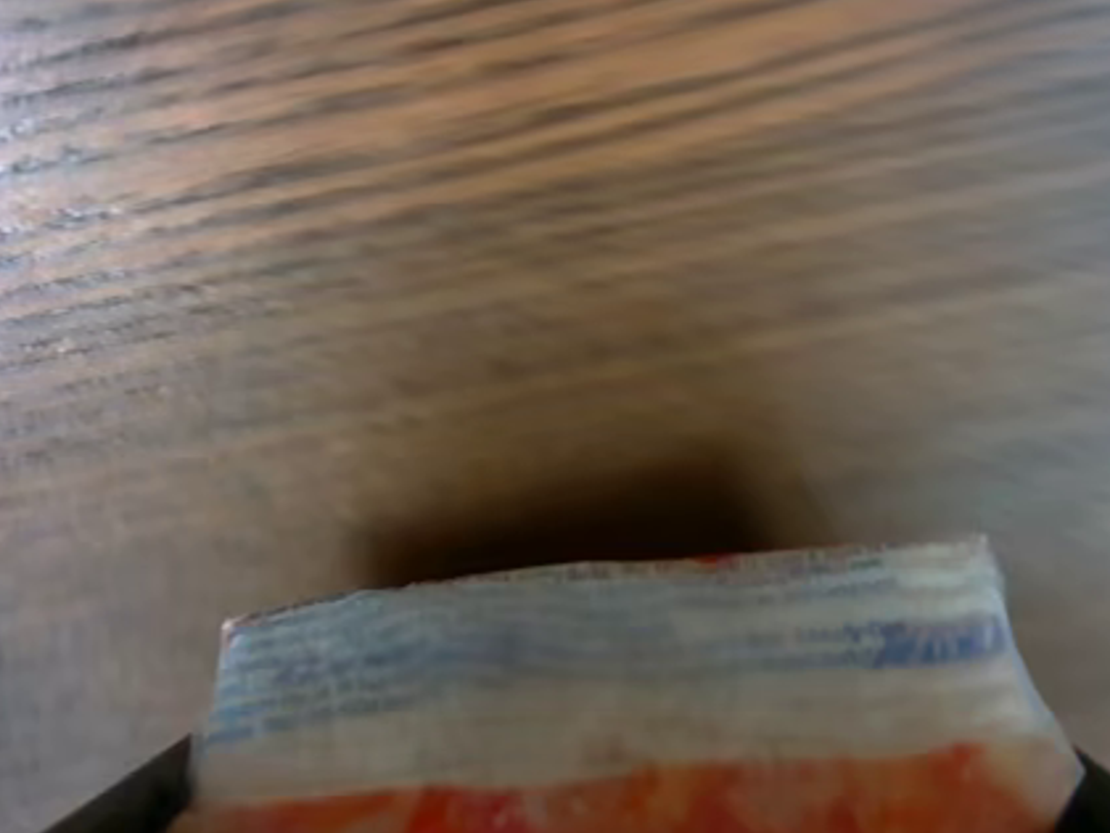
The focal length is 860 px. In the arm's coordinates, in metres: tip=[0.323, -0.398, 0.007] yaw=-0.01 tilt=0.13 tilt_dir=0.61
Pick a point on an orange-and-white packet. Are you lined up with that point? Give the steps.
Orange-and-white packet: at (619, 717)
Going straight down, the gripper lands at: (615, 654)
Gap right in the image ≈ -0.003 m
Gap up in the image ≈ 0.021 m (measured in the arm's xy plane; from this camera angle, the point appears below the landing spot)
Image right, in the arm's axes = (cos(yaw), sin(yaw)) = (cos(-0.01), sin(-0.01)) = (1.000, -0.010)
Image up, in the arm's axes = (-sin(yaw), cos(yaw)) = (0.010, 1.000)
Move = gap right × image right + gap up × image up = -0.003 × (1.000, -0.010) + 0.021 × (0.010, 1.000) = (-0.003, 0.021) m
Goal = tip + move = (0.323, -0.398) + (-0.003, 0.021) = (0.320, -0.377) m
Length of the move = √((-0.003)² + 0.021²) = 0.021 m
Lined up (within 0.02 m)? 0.021 ≥ 0.02, so no
